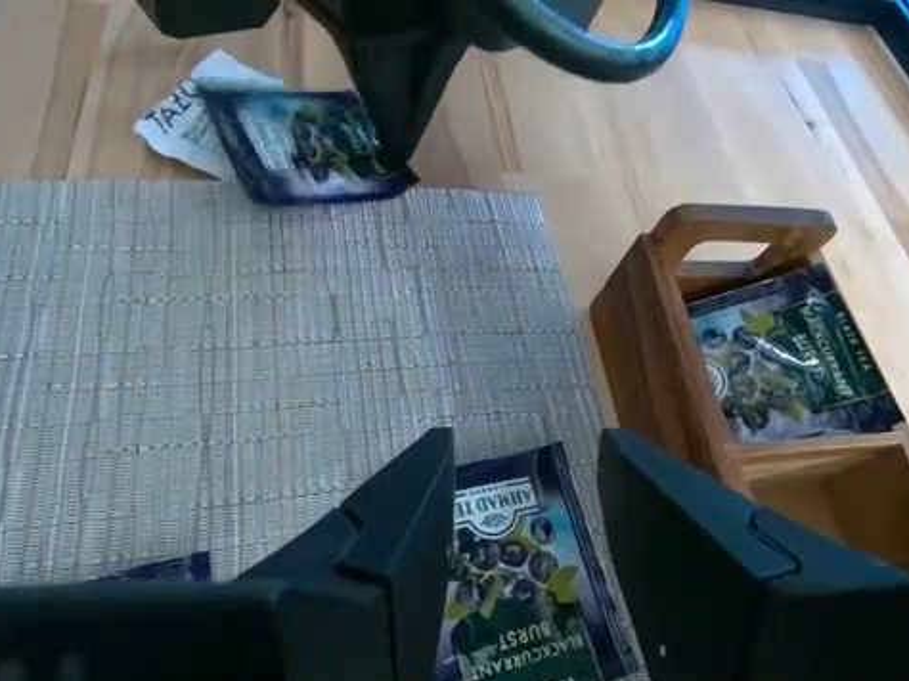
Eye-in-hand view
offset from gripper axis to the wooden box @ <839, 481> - Right 12.0 cm, down 6.9 cm
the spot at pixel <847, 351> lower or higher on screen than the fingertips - Higher
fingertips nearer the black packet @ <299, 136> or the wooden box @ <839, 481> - The wooden box
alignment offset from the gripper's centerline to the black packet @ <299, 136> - Left 8.9 cm, up 4.6 cm
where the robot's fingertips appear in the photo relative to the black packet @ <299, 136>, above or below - Below
